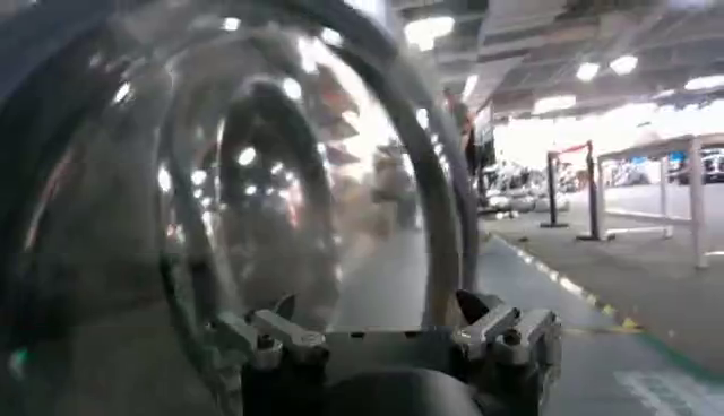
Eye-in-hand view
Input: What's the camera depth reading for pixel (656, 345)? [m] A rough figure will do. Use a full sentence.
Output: From the lens, pixel (656, 345) is about 1.2 meters away.
